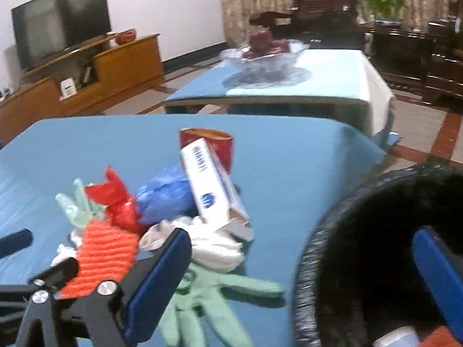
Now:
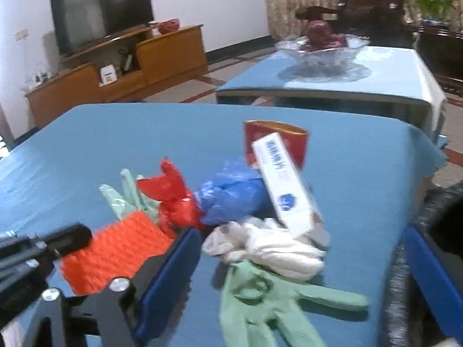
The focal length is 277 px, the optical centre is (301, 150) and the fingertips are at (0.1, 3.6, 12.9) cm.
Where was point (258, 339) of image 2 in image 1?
[186, 324]
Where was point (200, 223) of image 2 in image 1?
[138, 223]
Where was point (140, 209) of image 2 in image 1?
[91, 215]
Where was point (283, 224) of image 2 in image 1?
[205, 220]
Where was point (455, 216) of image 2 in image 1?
[374, 209]
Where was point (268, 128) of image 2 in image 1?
[196, 135]
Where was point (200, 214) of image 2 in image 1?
[138, 215]
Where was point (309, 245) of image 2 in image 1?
[229, 238]
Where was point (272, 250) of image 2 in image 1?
[194, 244]
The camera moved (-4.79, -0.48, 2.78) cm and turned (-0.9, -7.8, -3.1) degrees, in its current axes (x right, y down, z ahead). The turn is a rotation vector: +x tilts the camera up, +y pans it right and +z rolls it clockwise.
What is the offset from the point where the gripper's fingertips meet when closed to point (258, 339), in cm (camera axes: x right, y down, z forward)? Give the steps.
In image 1: (186, 324)
Lens distortion: too large to triangulate
Estimated depth ≈ 17.5 cm
Right of the camera ≈ -3.3 cm
Down from the camera ≈ 14.7 cm
Offset = (right, down, depth) − fingertips = (-3.3, 14.7, 17.5) − (0.1, 3.6, 12.9) = (-3.4, 11.1, 4.6) cm
Between the fingers? no
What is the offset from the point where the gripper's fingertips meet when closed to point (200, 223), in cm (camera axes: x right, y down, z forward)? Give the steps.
In image 1: (138, 223)
Lens distortion: too large to triangulate
Estimated depth ≈ 28.2 cm
Right of the camera ≈ -11.2 cm
Down from the camera ≈ 8.1 cm
Offset = (right, down, depth) − fingertips = (-11.2, 8.1, 28.2) − (0.1, 3.6, 12.9) = (-11.3, 4.5, 15.3) cm
Between the fingers? no
